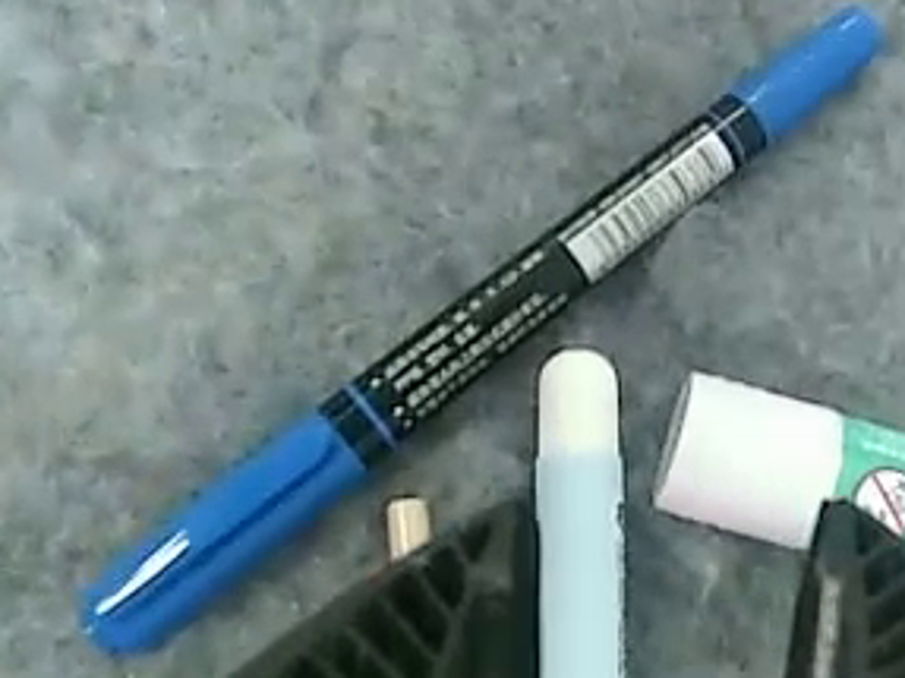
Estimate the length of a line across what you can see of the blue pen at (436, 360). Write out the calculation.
Physical size ≈ 14.0 cm
Edges: (92, 641), (867, 9)
Size in pixels = √((867 - 92)² + (641 - 9)²) = 1000 px
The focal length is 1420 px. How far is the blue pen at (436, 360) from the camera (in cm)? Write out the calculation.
Depth = focal length · physical size / size in pixels = 1420 · 14.0 / 1000 = 19.9 cm
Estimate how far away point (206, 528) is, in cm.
18.6
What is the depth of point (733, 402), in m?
0.191
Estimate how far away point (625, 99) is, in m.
0.215
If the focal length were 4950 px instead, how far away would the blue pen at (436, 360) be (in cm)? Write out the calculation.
Depth = focal length · physical size / size in pixels = 4950 · 14.0 / 1000 = 69.3 cm
